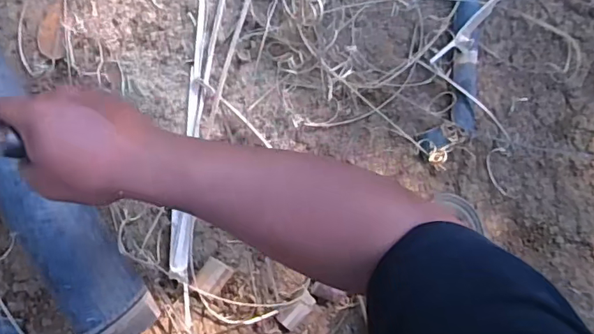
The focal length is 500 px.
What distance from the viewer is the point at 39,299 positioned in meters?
0.67

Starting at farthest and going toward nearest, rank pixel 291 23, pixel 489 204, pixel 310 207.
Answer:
pixel 489 204
pixel 291 23
pixel 310 207

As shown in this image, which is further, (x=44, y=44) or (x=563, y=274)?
(x=563, y=274)

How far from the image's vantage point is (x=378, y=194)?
35.4cm

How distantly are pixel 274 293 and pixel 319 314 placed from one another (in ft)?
0.23

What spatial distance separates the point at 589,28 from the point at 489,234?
0.33 m

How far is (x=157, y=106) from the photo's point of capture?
2.146ft

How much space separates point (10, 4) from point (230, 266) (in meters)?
0.43

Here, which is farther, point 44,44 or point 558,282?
point 558,282

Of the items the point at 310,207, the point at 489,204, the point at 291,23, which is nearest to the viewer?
the point at 310,207

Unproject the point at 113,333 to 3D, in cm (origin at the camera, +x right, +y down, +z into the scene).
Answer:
(-21.2, 19.3, 58.0)

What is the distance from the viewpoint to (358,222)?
0.34 m

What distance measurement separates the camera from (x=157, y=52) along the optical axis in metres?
0.65

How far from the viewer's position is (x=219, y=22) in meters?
0.65

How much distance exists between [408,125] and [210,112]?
0.27 meters

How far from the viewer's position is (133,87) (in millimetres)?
647

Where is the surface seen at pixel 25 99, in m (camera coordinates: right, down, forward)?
(-0.197, -0.049, 0.363)

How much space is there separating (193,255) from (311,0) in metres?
0.36

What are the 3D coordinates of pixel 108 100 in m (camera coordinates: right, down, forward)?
(-0.143, -0.051, 0.379)

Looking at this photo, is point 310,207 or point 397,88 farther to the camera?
point 397,88

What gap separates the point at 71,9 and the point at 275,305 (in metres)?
0.47

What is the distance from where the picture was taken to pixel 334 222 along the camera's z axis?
0.34m

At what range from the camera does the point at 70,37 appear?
62.8 centimetres
